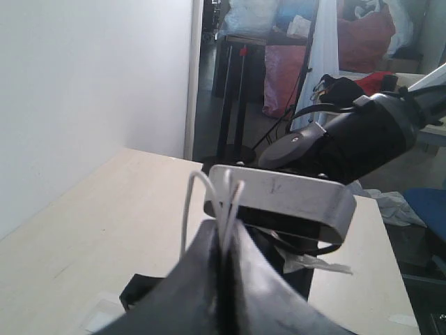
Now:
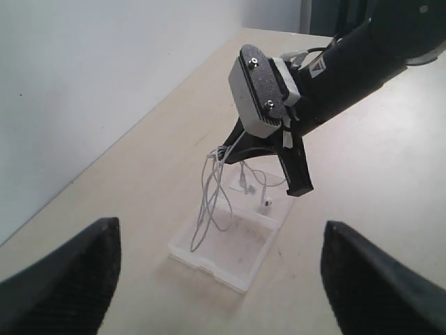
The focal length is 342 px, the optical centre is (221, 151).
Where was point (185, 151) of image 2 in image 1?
[41, 286]
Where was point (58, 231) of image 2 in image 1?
out of view
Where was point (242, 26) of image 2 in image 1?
[124, 147]
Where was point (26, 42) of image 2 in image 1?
out of view
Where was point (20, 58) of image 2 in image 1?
out of view
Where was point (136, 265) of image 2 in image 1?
out of view
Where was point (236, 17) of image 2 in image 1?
[119, 139]
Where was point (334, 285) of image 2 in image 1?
on the gripper
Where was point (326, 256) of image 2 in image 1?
on the gripper
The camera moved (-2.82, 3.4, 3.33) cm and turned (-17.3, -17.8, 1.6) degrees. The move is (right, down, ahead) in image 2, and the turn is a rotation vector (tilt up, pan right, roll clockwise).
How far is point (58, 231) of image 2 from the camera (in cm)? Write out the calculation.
Match in image 1: out of view, so can't triangulate
Depth by eye ~ 48.5 cm
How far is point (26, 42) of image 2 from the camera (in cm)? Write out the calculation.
Match in image 1: out of view, so can't triangulate
Depth by eye ~ 43.6 cm
